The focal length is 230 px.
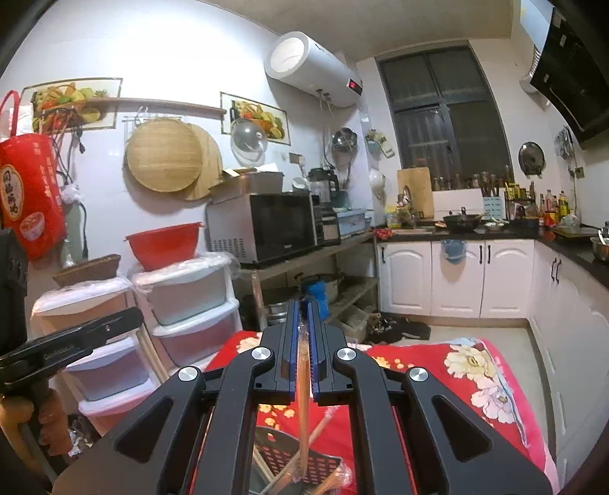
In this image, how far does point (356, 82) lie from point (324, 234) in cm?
144.0

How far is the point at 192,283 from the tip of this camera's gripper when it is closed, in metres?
0.654

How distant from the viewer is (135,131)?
28.41 inches

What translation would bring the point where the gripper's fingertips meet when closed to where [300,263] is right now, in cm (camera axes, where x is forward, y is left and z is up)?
(89.3, 1.1, -2.1)

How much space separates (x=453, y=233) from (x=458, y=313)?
599mm

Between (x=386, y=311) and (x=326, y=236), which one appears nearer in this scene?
(x=326, y=236)

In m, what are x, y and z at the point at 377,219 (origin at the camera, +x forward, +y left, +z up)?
(2.041, -0.678, 0.279)

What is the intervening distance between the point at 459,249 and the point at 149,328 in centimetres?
171.9

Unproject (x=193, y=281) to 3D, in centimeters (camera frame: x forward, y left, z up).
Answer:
(65.1, 33.1, -9.4)

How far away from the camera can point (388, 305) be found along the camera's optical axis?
1.785 metres

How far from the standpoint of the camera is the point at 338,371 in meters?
0.074

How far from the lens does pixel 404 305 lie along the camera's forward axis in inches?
66.90

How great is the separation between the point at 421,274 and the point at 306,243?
39.36 inches

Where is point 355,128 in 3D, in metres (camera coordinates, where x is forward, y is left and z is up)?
(1.894, -0.483, 1.107)

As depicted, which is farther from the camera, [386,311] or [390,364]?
[386,311]

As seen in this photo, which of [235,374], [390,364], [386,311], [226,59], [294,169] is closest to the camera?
[235,374]

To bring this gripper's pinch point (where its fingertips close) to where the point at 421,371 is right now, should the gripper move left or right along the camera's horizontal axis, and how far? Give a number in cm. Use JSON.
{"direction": "right", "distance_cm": 4.0}

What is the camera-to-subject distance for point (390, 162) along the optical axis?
6.706 feet

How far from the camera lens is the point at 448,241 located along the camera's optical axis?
1381 mm

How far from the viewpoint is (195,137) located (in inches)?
37.65

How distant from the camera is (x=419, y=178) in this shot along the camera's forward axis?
1898 millimetres

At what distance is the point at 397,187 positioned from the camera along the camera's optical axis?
2053mm

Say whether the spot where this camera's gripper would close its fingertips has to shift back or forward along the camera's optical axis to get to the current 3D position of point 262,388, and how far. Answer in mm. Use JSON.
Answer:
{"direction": "back", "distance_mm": 64}

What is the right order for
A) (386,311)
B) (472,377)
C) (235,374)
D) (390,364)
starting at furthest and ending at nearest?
1. (386,311)
2. (390,364)
3. (472,377)
4. (235,374)

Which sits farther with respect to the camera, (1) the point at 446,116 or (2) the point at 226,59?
(1) the point at 446,116

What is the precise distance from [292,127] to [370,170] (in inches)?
31.65

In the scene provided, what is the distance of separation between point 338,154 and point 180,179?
1.473m
